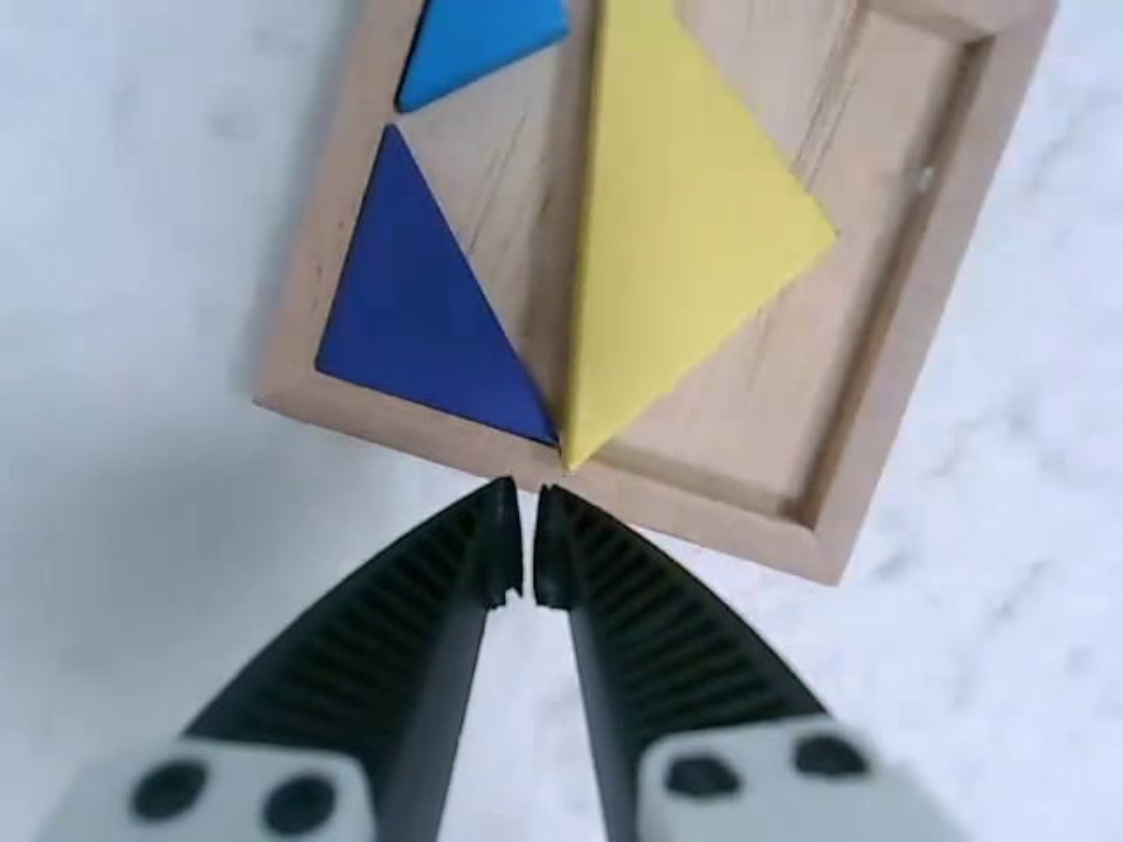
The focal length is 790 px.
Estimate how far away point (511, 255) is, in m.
0.181
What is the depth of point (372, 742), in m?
0.084
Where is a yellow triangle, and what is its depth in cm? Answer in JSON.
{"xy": [676, 228], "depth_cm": 17.4}
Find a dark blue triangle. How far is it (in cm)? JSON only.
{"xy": [420, 325], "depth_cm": 17.6}
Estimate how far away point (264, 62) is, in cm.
17.8
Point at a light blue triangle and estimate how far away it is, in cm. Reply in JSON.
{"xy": [476, 46], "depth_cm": 17.1}
